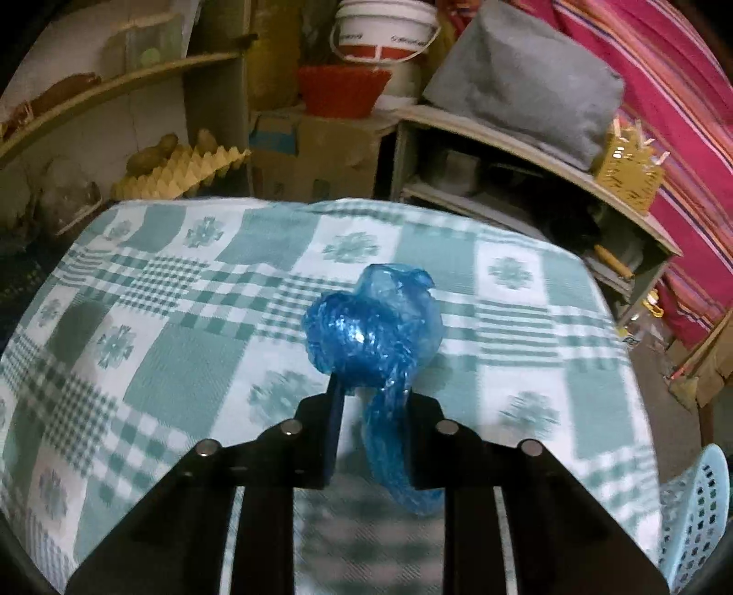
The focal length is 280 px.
**Okay, the checkered worktop @ column 174, row 366 versus the point at column 497, row 288: which one's closer to the camera?
A: the point at column 497, row 288 B: the checkered worktop @ column 174, row 366**
B: the checkered worktop @ column 174, row 366

**what depth is the point at column 501, row 298 at
A: 23.2 centimeters B: 11.0 centimeters**
A: 23.2 centimeters

**i need the depth for the point at column 352, row 521
A: 17.6 centimeters B: 11.2 centimeters**
B: 11.2 centimeters

**I'd like to know the distance between the point at column 336, row 358 and the checkered worktop @ column 174, row 366.
A: 29.2 centimeters B: 13.7 centimeters**
B: 13.7 centimeters

**Does the point at column 387, row 303 or the point at column 355, row 146 sit farther from the camera?
A: the point at column 355, row 146 B: the point at column 387, row 303**
A: the point at column 355, row 146

